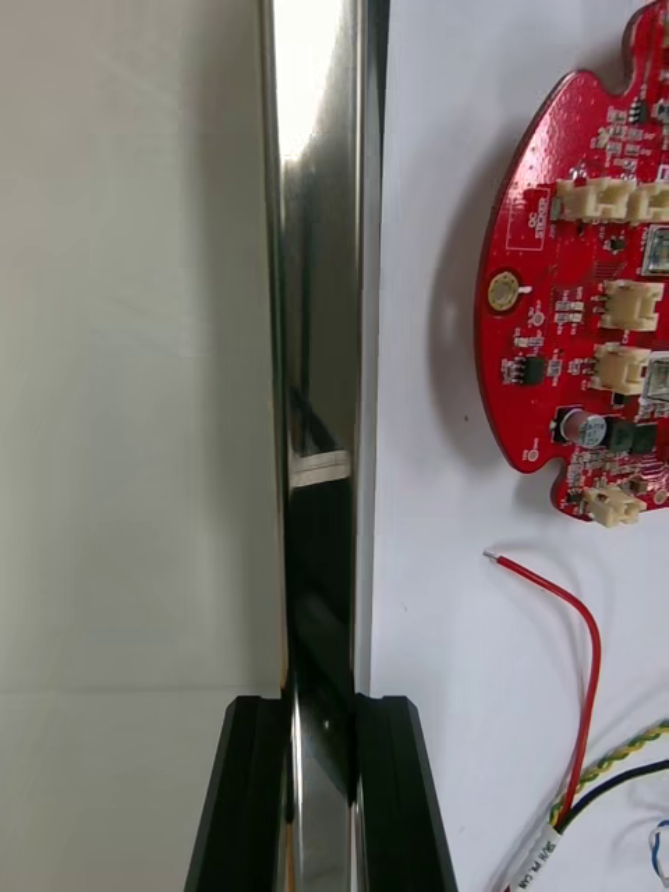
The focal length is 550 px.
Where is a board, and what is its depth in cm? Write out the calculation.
Pixel: (586, 291)
Edge pixels: (571, 74), (571, 516)
Span in the image = 516 - 74 = 442 px
Physical span ~ 9.6 cm
Distance = focal length * physical span / span in the image = 550 * 9.6 / 442 = 11.9 cm
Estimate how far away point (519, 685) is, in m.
0.160
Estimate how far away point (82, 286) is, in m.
0.108
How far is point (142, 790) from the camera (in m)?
0.151
